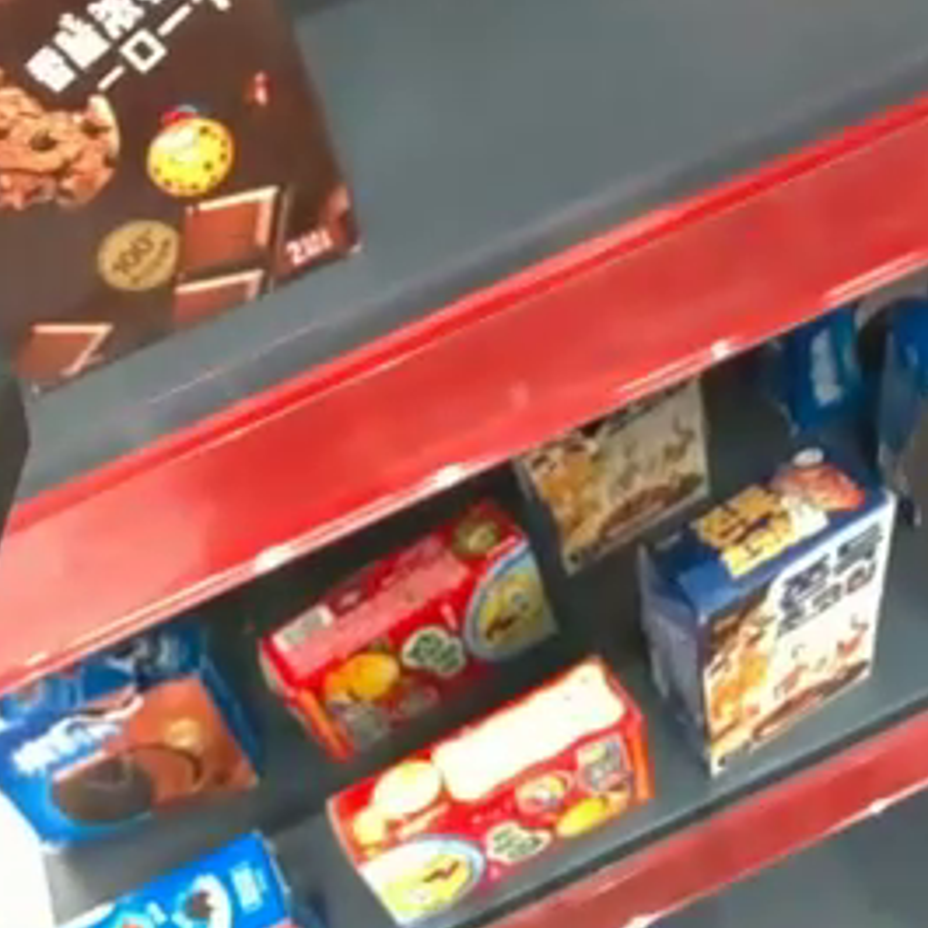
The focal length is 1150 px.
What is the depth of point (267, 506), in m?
0.278
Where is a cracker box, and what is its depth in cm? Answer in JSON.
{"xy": [509, 789], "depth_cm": 53.0}
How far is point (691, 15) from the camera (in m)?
0.310
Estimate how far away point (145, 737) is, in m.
0.614
